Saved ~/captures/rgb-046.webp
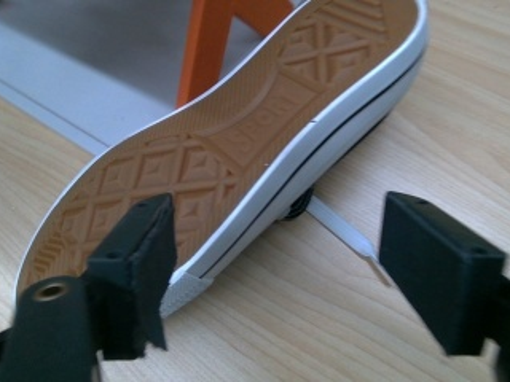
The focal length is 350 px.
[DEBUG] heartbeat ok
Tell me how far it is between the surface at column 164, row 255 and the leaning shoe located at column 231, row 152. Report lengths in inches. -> 3.0 inches
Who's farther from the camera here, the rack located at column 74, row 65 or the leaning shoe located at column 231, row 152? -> The rack
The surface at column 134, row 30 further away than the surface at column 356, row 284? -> Yep
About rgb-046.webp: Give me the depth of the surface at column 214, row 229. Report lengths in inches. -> 5.5 inches
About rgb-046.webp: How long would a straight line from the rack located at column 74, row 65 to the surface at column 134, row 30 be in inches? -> 2.1 inches
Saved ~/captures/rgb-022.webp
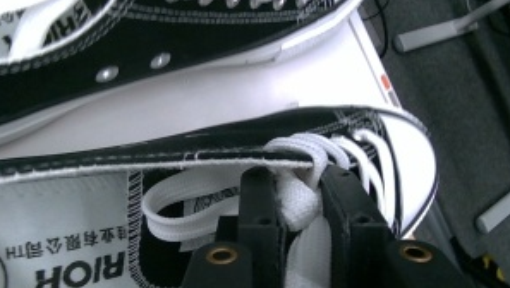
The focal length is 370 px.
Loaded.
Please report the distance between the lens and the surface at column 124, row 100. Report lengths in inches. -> 7.3 inches
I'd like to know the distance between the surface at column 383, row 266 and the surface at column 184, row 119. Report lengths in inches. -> 5.8 inches
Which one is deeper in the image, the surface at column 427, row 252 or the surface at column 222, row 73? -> The surface at column 222, row 73
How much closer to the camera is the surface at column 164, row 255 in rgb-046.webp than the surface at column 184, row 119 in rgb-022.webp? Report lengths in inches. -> 4.4 inches
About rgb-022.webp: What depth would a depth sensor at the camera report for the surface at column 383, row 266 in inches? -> 2.7 inches
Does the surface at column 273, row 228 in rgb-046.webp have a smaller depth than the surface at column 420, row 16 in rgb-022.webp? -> Yep
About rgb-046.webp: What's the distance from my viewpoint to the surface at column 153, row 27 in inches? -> 10.7 inches
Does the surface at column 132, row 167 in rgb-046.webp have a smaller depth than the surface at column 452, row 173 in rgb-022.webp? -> Yep
